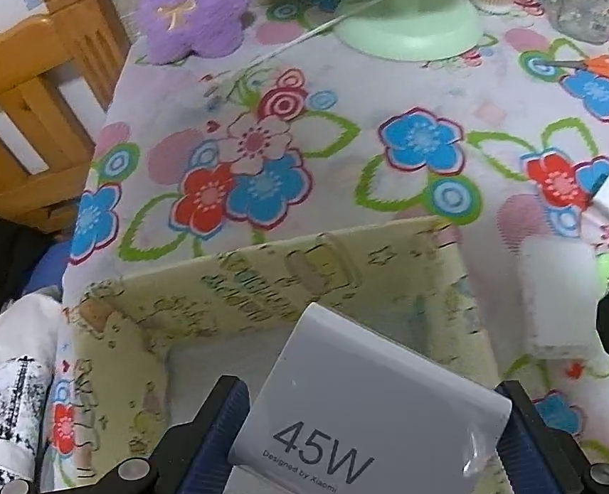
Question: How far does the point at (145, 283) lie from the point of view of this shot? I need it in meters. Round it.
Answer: 0.22

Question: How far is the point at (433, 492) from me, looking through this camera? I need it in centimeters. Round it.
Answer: 9

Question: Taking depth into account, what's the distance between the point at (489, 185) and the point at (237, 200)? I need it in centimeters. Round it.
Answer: 20

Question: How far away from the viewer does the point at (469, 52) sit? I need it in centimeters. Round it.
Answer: 42

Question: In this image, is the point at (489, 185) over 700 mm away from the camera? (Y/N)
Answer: N

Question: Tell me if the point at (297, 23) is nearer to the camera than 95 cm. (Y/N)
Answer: Y

